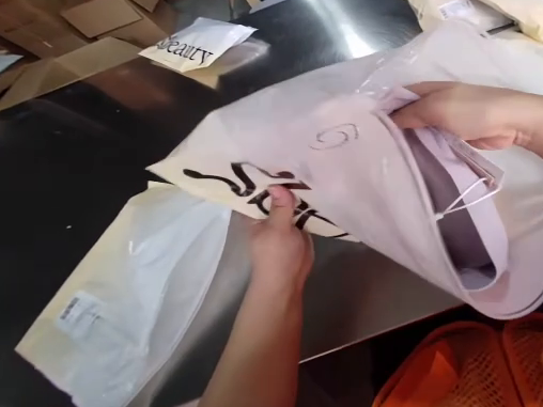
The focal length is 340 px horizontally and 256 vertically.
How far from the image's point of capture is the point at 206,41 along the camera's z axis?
907mm

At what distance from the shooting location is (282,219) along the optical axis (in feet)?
1.00

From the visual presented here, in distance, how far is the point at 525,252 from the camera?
22.6cm

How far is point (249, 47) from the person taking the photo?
0.92 meters

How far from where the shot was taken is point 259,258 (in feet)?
1.04

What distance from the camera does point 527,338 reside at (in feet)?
1.11

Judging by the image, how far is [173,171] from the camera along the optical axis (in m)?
0.30

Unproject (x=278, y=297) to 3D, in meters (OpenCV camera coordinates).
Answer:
(0.010, 0.104, 0.320)

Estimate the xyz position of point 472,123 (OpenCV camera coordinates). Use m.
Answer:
(0.119, -0.062, 0.175)

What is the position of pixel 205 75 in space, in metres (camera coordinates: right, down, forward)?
(-0.181, -0.466, 0.962)

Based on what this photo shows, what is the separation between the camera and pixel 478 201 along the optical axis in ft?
0.63

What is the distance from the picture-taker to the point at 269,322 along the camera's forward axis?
12.70 inches
